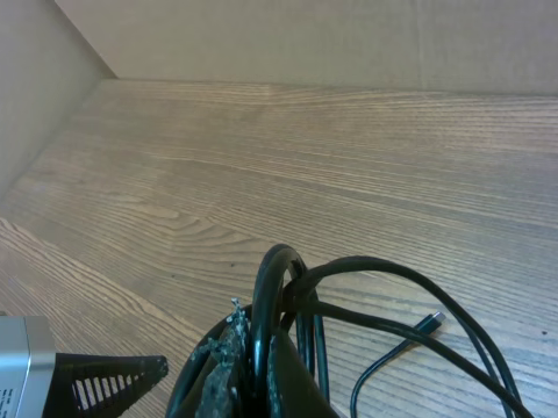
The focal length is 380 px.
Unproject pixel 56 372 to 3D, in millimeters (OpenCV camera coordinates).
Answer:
(-132, 97, 217)

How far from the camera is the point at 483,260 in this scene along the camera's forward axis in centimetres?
34.6

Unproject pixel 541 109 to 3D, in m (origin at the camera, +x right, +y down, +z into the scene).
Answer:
(0.277, -0.105, 0.405)

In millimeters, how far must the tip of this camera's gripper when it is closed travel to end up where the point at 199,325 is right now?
348

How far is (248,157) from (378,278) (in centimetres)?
25.7

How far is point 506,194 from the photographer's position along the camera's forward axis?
0.37 meters

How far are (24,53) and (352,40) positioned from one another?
664 millimetres

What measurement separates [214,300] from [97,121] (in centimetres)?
53.6

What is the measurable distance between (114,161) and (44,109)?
10.92 inches

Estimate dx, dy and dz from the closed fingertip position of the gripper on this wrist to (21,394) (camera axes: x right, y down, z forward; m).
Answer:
(-0.096, 0.038, 0.047)

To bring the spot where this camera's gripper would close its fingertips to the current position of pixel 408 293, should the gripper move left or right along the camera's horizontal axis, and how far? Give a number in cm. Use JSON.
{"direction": "right", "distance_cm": 12.4}

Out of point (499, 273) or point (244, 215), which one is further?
point (244, 215)

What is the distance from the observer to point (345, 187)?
44.5cm

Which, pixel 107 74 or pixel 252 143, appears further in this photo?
pixel 107 74

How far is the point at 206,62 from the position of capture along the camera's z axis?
639 mm

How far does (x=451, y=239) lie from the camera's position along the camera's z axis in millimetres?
367

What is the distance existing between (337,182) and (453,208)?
0.427 ft

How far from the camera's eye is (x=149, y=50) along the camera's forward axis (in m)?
0.69

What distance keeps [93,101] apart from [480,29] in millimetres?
760

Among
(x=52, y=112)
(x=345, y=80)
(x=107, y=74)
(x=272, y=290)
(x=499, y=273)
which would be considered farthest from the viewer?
(x=107, y=74)

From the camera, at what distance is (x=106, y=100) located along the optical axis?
0.80m

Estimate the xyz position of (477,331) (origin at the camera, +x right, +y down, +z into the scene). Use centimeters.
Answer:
(16.4, 10.2, 31.8)

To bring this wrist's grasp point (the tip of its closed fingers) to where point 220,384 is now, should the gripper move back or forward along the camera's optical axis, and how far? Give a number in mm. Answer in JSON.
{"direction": "back", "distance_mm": 32}

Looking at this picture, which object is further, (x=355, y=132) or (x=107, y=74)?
(x=107, y=74)

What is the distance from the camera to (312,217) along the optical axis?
0.44 metres

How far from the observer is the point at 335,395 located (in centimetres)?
33.2

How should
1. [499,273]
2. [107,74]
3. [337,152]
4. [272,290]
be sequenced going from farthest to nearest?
[107,74]
[337,152]
[499,273]
[272,290]
